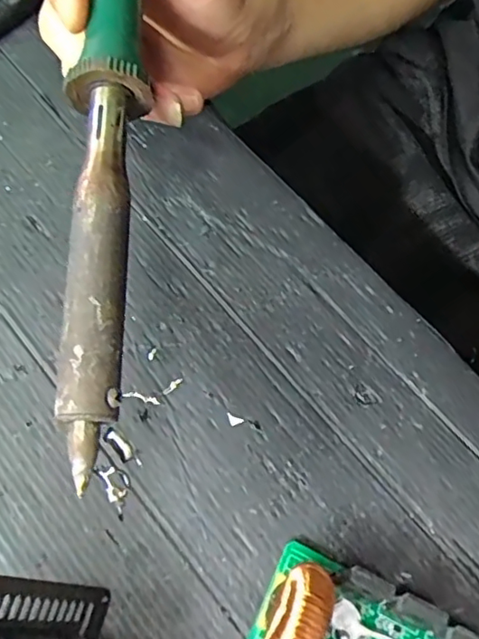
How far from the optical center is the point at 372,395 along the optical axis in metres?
0.26

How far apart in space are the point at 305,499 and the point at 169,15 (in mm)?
218

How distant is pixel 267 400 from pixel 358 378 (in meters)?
0.04

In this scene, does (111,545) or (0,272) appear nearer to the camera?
(111,545)

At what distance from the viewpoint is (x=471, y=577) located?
0.24 metres

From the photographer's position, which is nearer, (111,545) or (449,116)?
(111,545)

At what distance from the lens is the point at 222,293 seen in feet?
0.88

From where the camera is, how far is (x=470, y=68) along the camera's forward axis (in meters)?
0.39

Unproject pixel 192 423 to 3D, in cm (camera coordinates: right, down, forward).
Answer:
(-2.1, 4.4, 25.1)

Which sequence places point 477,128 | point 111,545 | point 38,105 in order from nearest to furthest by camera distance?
point 111,545, point 38,105, point 477,128

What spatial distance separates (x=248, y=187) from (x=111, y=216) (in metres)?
0.11

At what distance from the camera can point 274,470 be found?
0.25m

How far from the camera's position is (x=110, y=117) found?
20.4 centimetres

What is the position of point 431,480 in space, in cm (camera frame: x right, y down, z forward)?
(8.1, 6.7, 24.9)

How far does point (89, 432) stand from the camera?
18.0 centimetres

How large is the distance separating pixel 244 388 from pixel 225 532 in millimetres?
58

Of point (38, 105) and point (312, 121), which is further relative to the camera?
point (312, 121)

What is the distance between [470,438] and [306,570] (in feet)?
0.32

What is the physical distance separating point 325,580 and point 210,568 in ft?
0.17

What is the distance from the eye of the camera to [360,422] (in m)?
0.26

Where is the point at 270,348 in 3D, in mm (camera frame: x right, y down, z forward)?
(14, 13, 262)

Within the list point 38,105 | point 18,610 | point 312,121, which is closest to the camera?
point 18,610

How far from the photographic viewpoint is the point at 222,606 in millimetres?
232
